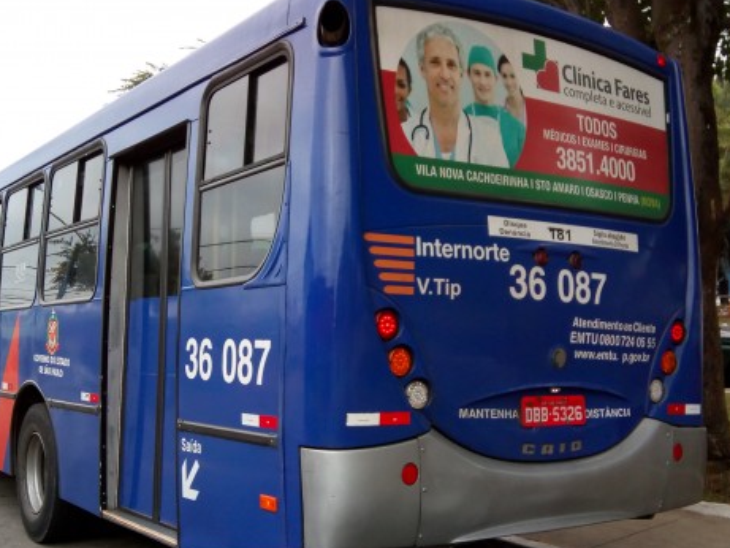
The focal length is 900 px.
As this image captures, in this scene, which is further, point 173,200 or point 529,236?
point 173,200

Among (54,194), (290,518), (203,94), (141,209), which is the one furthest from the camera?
(54,194)

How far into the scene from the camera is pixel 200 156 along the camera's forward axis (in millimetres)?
4834

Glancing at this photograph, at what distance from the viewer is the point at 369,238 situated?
13.0ft

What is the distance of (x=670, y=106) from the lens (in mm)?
5458

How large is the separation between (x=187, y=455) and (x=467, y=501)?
1494 mm

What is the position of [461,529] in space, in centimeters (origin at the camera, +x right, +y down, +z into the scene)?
(44, 116, 408)

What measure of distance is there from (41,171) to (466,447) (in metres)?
4.68

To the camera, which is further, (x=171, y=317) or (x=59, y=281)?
(x=59, y=281)

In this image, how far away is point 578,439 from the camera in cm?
459

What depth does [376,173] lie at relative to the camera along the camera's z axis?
4.03m

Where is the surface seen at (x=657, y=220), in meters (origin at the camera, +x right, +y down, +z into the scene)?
(1.68, -0.30, 5.23)

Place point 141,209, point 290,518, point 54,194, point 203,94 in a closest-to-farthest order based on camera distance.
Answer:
point 290,518 < point 203,94 < point 141,209 < point 54,194

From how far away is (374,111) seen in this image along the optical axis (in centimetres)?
406

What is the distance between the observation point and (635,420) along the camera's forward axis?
4.87 metres

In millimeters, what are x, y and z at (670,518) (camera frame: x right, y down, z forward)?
(2382, 1910, 7096)

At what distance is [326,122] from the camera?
3.95 metres

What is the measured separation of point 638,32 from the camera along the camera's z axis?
8781mm

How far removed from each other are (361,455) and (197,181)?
1863 millimetres

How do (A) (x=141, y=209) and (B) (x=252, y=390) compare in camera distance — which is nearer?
(B) (x=252, y=390)

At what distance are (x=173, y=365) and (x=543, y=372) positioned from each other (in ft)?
6.71

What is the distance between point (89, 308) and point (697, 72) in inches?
228

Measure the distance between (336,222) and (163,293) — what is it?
5.95ft
